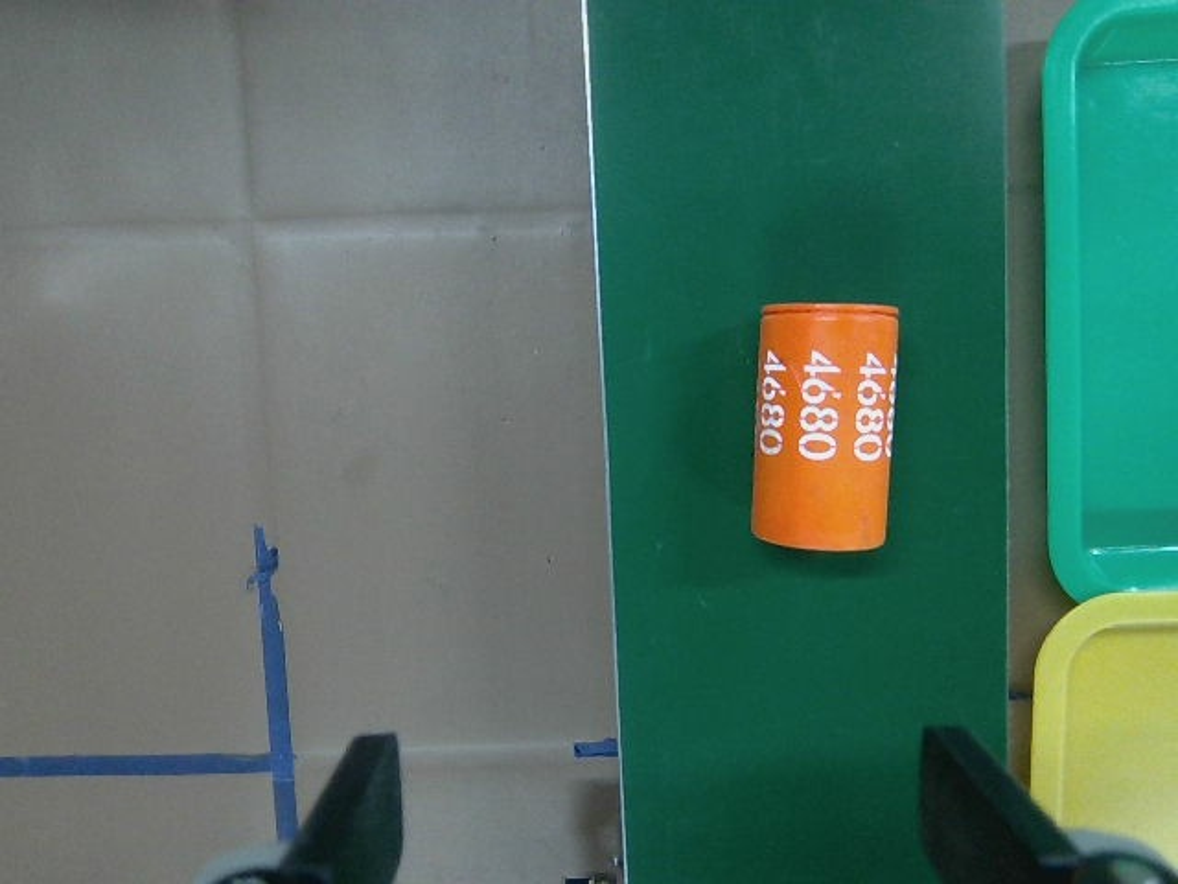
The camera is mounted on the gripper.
### Is the cylinder's width under 0.7 inches?
No.

### How much does the cylinder measure along its longest side?
3 inches.

### In terms of depth, which comes first from the camera: the yellow tray near 1107,671 or the cylinder?
The cylinder.

